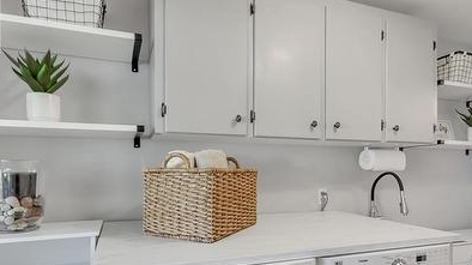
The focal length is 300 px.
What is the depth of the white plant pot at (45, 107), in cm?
124.0
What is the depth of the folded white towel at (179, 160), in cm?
127.5
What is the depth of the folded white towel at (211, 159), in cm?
128.3
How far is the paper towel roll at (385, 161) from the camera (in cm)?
193.9
